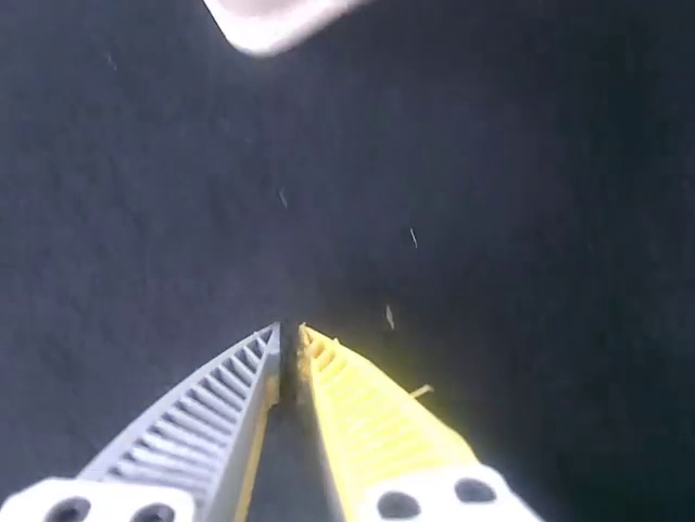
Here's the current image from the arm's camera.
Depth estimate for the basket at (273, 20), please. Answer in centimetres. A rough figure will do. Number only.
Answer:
18
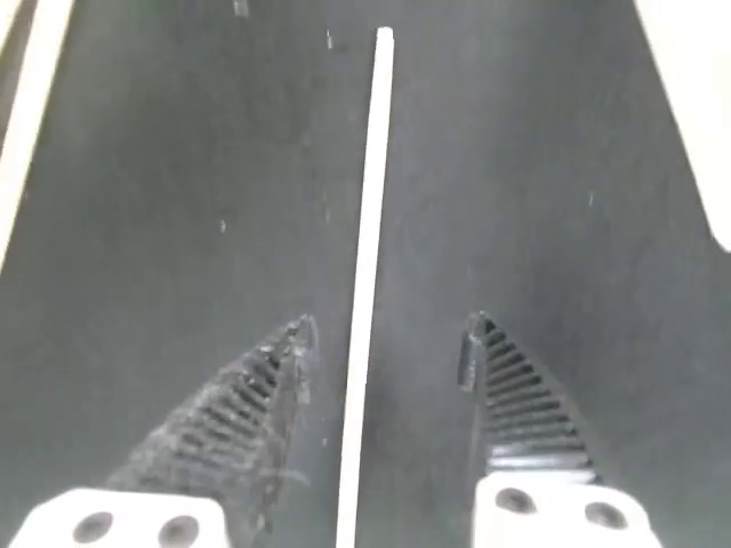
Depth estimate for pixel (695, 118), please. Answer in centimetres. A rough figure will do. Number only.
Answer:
17
